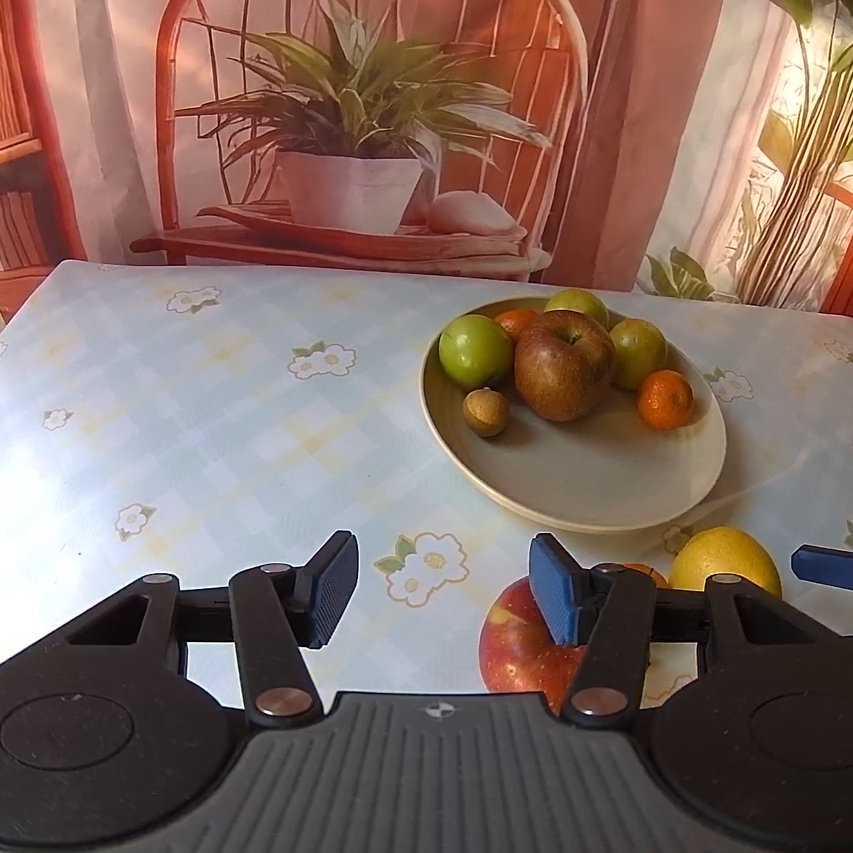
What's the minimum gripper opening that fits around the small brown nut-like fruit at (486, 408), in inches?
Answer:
About 1.0in.
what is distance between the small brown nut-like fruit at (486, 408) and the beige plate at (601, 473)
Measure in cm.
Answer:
About 7.8cm.
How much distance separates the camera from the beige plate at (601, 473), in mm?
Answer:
About 303mm.
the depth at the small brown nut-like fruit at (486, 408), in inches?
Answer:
About 11.8in.
